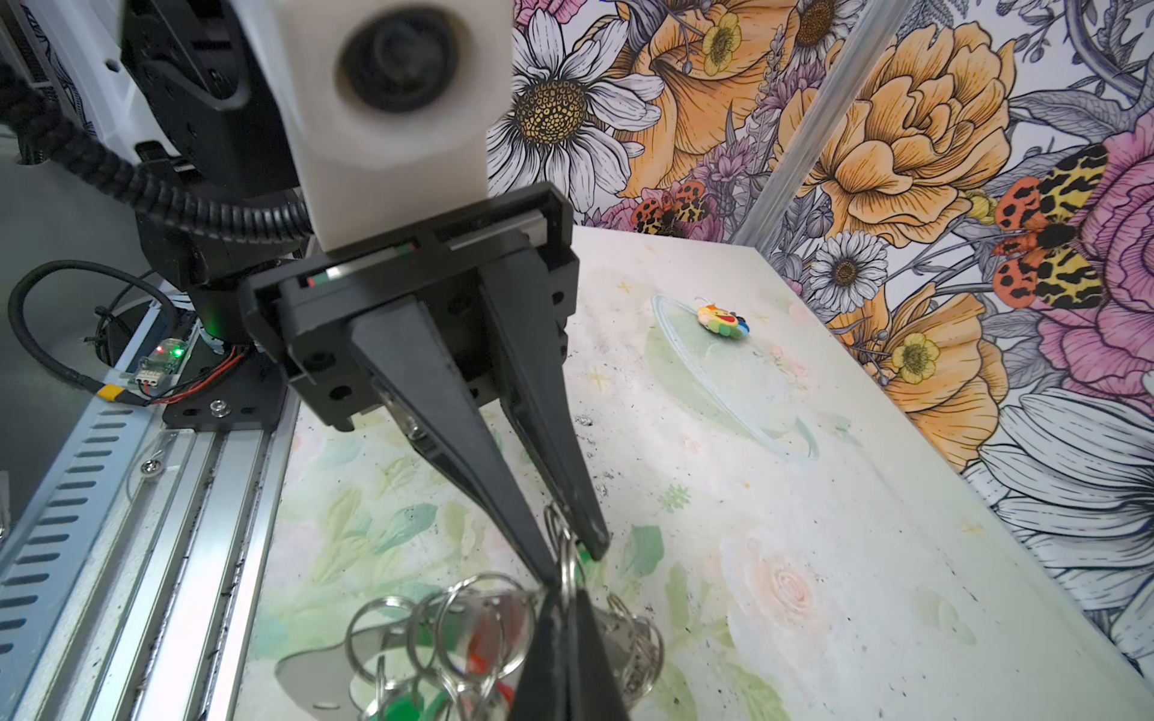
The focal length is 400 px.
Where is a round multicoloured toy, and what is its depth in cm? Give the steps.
Location: (727, 324)
Edges: (697, 312), (748, 332)
Apparent size = sqrt((748 - 697)**2 + (332 - 312)**2) = 55 px
Actual size ~ 7.1 cm
Distance = focal length * actual size / apparent size = 400 * 7.1 / 55 = 51.6 cm
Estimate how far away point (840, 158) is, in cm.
66.4
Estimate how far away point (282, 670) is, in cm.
22.6
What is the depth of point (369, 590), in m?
0.26
